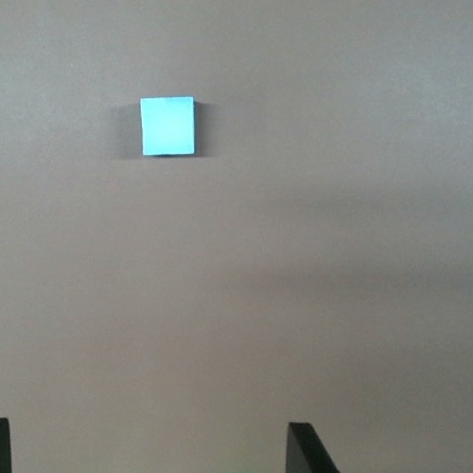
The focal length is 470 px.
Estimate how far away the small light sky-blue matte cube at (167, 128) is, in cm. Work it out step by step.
True span ≈ 6.1 cm
Edges: (167, 97), (167, 154)
Apparent span = 154 − 97 = 57 px
Depth = focal length × true span / apparent span = 470 × 6.1 / 57 = 50.3 cm
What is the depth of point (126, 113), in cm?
57.4
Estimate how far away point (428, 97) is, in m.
0.56
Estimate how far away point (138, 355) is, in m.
0.66
